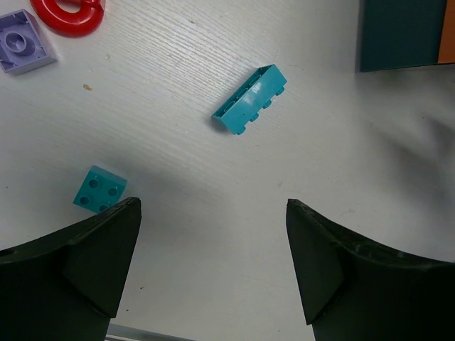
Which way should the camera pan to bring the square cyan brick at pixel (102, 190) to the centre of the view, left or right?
left

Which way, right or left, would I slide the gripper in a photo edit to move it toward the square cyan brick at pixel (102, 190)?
left

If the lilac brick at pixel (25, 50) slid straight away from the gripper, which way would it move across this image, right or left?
left

